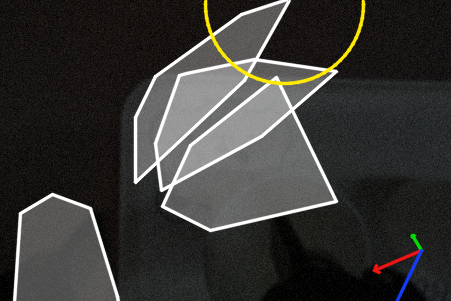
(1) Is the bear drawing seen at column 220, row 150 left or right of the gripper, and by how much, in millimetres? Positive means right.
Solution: +20
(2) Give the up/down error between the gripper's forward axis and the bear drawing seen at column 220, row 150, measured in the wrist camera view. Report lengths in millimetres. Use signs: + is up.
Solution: +35
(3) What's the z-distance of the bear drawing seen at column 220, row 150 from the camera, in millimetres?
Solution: 216
